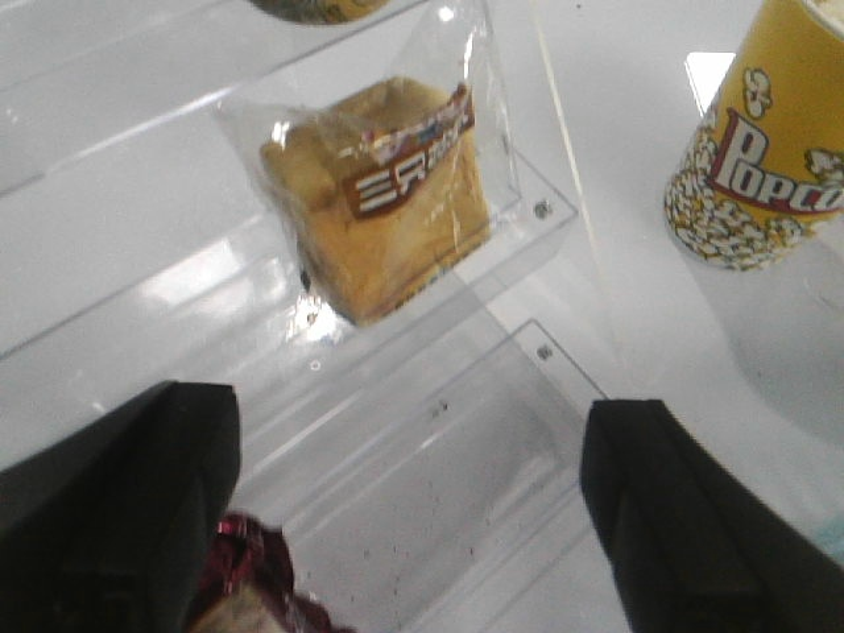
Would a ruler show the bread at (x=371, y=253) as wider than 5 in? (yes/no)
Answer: No.
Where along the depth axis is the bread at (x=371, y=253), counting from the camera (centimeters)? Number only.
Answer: 23.7
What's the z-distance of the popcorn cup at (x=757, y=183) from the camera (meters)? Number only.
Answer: 0.356
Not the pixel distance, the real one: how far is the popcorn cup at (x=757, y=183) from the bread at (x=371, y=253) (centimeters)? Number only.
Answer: 23.8
